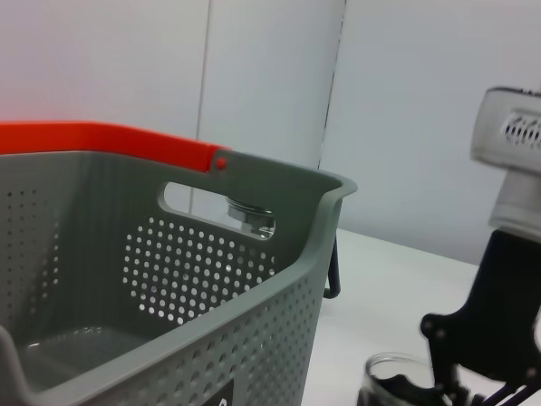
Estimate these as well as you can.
[request] From the camera, how far is the surface at (413, 344), in metres? Leave out the unit.
[reply] 0.579
[request] The surface at (179, 376) and the surface at (130, 229): how much farther off is the second one, in metres? Leave out the unit.
[reply] 0.262
[request] Find the distance between the surface at (224, 38) and the camera. (in metres) Leave out the unit.
[reply] 0.646
[request] how far away is the surface at (130, 229) from the surface at (413, 344)
(in metres) Leave out the unit.
[reply] 0.314
[request] Tell me the distance between the camera and the surface at (424, 205). (in metres) Leave out the unit.
[reply] 0.929
[request] Checking: how far is the surface at (179, 376) from the surface at (101, 376), in metres? Leave out the unit.
[reply] 0.049
[request] The surface at (104, 45) is how far from the camera, in metres? Leave out the unit.
[reply] 0.490
